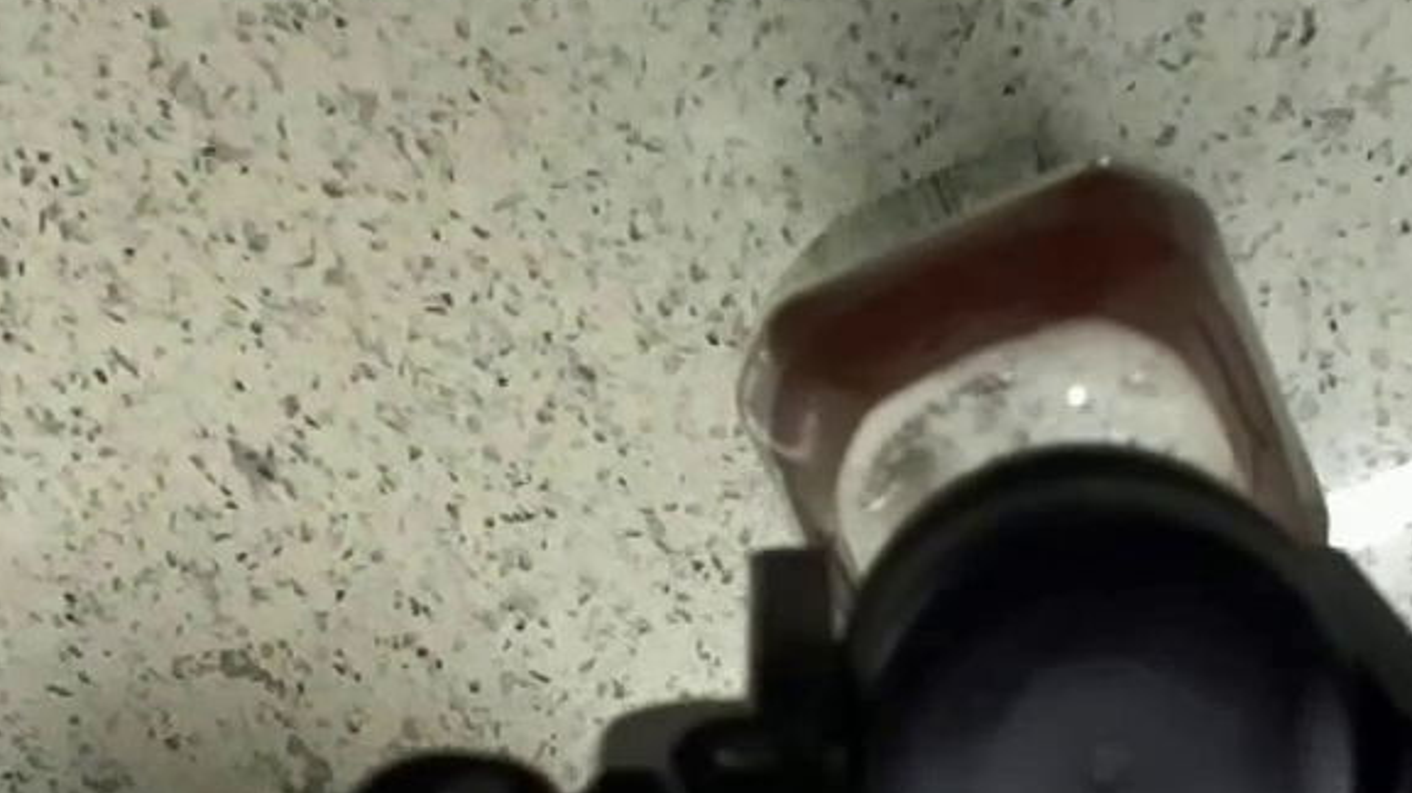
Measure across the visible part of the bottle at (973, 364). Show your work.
Real span ~ 6.1 cm
Endpoints: (744, 383), (1257, 342)
Apparent span = sqrt((1257 - 744)**2 + (383 - 342)**2) = 515 px
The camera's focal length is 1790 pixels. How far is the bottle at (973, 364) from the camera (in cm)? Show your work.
Depth = focal length * real span / apparent span = 1790 * 6.1 / 515 = 21.2 cm
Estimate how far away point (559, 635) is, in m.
0.390
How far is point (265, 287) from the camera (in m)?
0.371
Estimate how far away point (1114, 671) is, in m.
0.137
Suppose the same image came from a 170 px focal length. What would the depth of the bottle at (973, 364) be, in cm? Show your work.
Depth = focal length * real span / apparent span = 170 * 6.1 / 515 = 2.0 cm
